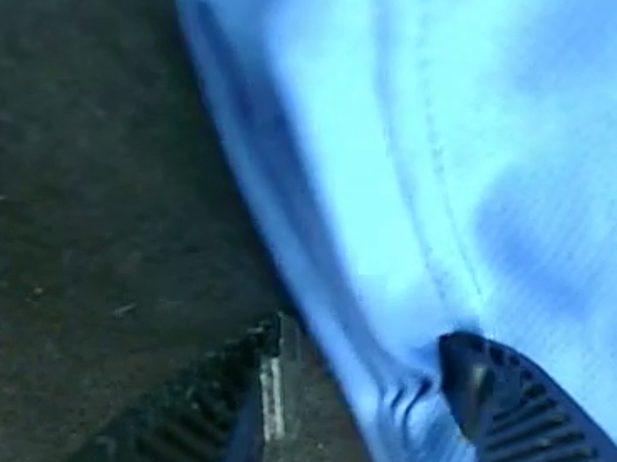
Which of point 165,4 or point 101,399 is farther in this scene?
point 101,399

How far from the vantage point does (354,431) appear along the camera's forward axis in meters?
0.133

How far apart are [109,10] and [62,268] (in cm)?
4.2

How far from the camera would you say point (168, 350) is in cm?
12.7

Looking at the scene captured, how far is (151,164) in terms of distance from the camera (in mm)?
111

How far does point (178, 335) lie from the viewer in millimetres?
126

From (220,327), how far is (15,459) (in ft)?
0.164

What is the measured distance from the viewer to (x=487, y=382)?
0.109 metres

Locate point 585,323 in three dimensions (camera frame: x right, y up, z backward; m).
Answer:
(0.047, -0.016, -0.128)

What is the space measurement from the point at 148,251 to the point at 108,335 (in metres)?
0.018

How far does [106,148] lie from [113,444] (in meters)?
0.041

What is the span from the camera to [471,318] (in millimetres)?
121

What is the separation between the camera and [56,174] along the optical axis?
11.2 cm

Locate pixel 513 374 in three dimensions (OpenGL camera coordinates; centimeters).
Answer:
(2.9, -2.0, -10.8)

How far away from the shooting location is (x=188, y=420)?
0.101m

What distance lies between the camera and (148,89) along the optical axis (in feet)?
0.347

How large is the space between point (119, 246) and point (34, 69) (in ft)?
0.096

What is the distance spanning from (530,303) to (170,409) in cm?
6.1

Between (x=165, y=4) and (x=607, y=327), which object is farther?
(x=607, y=327)

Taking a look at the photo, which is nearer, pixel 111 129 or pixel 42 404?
pixel 111 129

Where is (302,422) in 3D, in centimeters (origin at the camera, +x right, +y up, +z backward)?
(-0.1, -3.3, -13.3)
